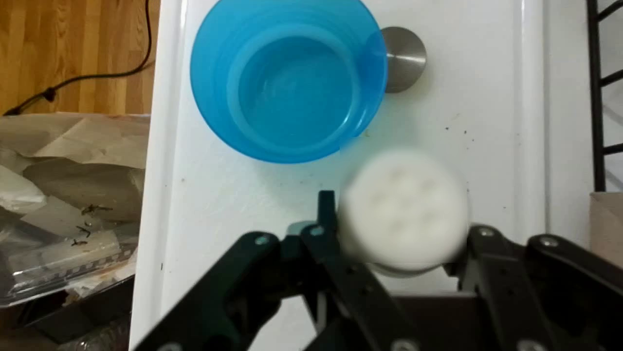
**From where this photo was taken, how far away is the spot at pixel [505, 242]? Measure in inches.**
Approximately 4.8 in

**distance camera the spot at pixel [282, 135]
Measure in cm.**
Approximately 25.5 cm

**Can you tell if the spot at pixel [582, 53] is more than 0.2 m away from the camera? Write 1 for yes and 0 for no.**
1

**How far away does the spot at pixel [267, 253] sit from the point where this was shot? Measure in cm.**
Approximately 11.1 cm

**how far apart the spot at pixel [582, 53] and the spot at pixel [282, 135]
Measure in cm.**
Approximately 25.8 cm

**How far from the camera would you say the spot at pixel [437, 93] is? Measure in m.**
Approximately 0.258 m

